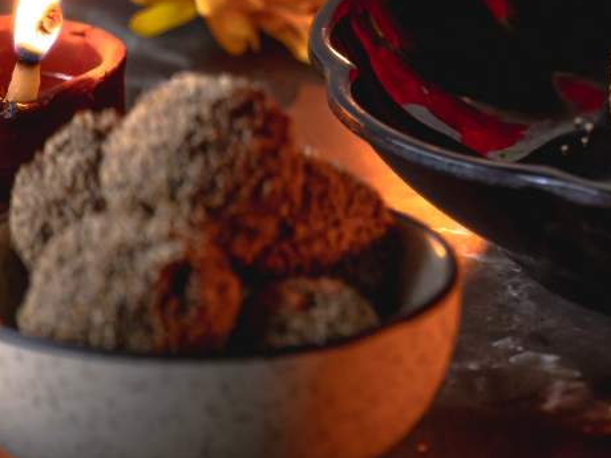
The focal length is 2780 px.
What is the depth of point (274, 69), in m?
0.737
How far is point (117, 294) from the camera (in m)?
0.469
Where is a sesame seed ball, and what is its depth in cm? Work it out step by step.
Location: (132, 287)
Edge pixels: (31, 282), (238, 295)
Size in the image = √((238 − 31)² + (295 − 282)²) = 207 px
Real size ≈ 3.5 cm
Depth = focal length × real size / size in the image = 2780 × 3.5 / 207 = 47.0 cm
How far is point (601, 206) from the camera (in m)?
0.523
